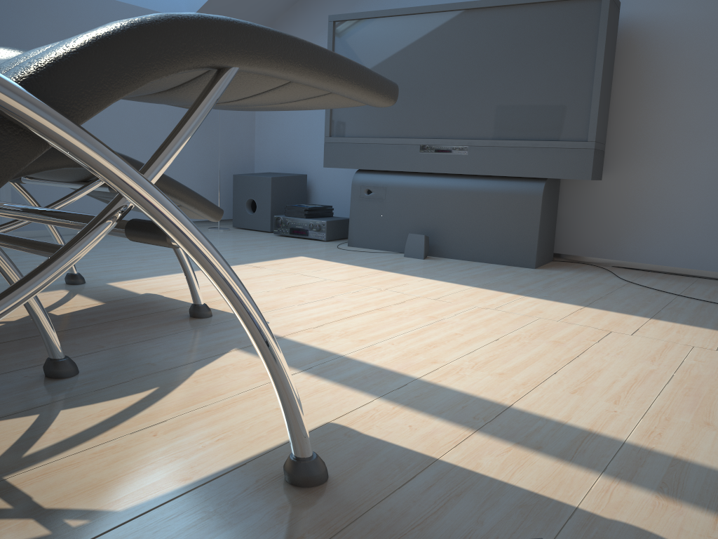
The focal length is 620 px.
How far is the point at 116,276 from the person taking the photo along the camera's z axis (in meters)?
2.68

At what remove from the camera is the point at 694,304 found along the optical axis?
8.66 feet

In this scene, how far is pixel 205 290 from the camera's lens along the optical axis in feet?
8.16

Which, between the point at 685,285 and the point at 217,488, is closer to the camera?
the point at 217,488

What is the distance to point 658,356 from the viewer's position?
1.84 meters

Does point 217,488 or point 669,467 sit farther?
point 669,467

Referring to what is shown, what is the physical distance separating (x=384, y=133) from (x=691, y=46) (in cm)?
172

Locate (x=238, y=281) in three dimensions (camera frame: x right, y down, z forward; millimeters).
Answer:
(-163, 17, 836)

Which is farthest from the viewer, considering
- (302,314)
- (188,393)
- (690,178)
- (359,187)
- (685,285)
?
(359,187)

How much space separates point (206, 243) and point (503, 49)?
9.99 ft

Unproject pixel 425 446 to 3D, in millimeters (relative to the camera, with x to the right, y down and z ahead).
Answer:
(126, 334, 1179)

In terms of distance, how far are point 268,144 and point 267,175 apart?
60 centimetres

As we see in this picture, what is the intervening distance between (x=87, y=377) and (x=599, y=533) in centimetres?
114

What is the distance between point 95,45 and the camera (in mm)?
678

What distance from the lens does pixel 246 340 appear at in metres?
1.82

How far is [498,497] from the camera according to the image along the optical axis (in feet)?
3.29

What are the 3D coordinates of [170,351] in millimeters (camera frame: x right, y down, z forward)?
(-513, 222, 1687)

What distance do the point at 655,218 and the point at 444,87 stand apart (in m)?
1.40

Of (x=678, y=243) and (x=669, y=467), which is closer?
(x=669, y=467)

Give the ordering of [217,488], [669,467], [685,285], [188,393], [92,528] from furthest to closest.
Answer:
1. [685,285]
2. [188,393]
3. [669,467]
4. [217,488]
5. [92,528]

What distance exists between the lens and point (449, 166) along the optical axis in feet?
11.9

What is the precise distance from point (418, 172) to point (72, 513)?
314cm

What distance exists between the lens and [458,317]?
222cm
